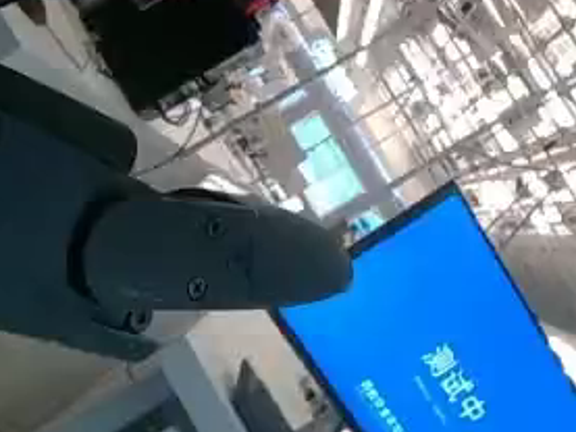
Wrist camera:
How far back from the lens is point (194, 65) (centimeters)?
Roughly 181.0 cm from the viewpoint.
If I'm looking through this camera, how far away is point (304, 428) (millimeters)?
It's roughly 1322 mm from the lens.
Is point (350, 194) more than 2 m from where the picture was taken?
Yes.
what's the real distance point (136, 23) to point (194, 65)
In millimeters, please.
Around 159 mm, point to point.
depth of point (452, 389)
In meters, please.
The camera is 1.207 m from point (452, 389).
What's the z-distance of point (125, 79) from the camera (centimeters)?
180.4 cm.
